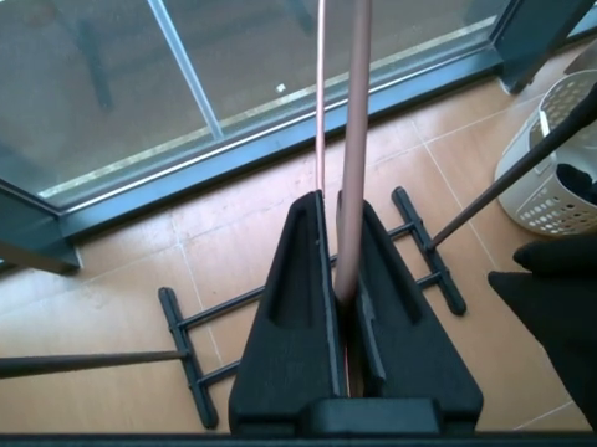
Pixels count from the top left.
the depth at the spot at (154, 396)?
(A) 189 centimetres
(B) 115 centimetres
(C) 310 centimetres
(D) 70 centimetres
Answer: B
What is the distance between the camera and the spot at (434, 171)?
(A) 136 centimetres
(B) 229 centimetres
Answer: A
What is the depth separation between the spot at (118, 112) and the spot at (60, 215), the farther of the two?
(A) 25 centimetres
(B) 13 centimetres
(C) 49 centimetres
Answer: A
